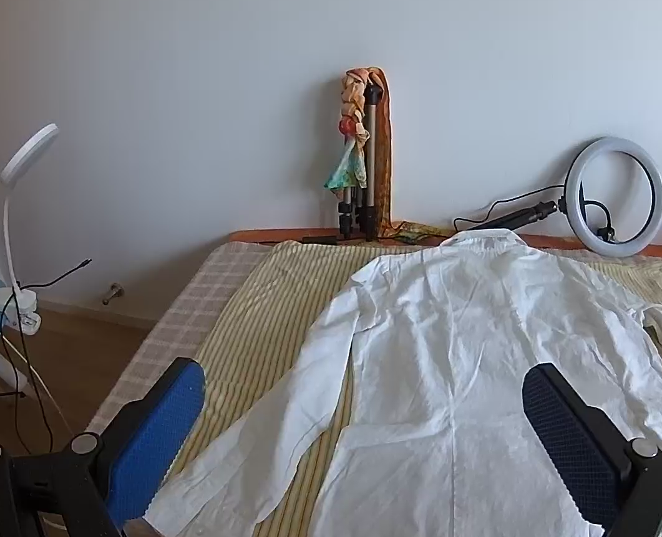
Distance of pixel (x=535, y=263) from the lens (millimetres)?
Pixel (x=535, y=263) sits 618 millimetres from the camera.

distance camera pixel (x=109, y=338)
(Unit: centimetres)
From where the picture was taken, pixel (x=109, y=338) is about 108.7 centimetres away.

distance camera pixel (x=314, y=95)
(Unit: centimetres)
The distance between the lens and pixel (x=314, y=95) is 68.5 centimetres.

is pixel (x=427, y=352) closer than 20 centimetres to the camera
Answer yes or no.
No

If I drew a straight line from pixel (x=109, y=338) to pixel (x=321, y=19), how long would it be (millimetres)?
The straight-line distance between pixel (x=109, y=338) and pixel (x=321, y=19) is 1089 millimetres.

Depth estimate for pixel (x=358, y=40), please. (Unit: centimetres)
Pixel (x=358, y=40) sits 61.7 centimetres from the camera.

